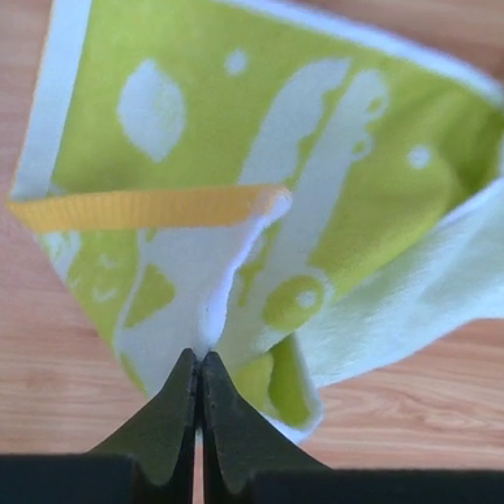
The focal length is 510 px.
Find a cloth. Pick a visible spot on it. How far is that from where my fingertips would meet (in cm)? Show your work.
Where the fingertips would meet: pixel (200, 369), depth ≈ 14.9 cm
Cloth: pixel (451, 203), depth ≈ 22.9 cm
Forward = object depth - fingertip depth = 22.9 - 14.9 = 8.0 cm
Right of the fingertips ≈ 11.3 cm
Down from the fingertips ≈ -6.4 cm
Distance = √(forward² + right² + down²) = √(8.0² + 11.3² + (-6.4)²) = 15.3 cm
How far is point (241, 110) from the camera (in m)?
0.226
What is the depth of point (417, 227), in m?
0.220
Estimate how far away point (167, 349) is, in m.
0.163
